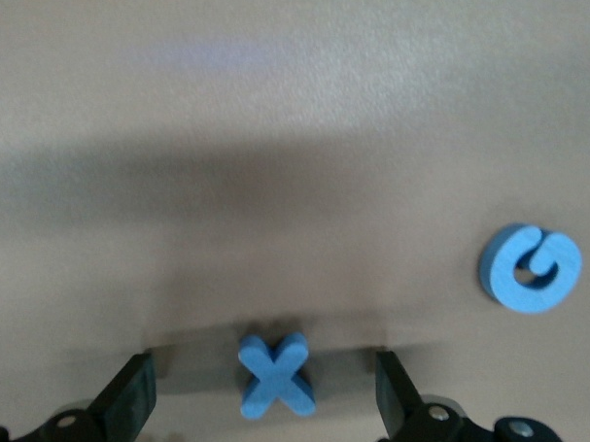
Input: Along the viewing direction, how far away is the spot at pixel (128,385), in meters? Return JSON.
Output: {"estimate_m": 0.125}
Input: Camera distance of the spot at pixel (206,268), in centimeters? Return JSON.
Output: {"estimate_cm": 13.3}
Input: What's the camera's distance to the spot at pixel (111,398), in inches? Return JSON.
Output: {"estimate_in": 4.5}
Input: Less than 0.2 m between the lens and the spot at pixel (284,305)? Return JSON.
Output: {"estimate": true}
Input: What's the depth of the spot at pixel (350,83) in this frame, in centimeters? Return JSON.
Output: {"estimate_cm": 11.9}
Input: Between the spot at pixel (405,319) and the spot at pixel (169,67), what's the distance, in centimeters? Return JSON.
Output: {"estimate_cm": 11.9}
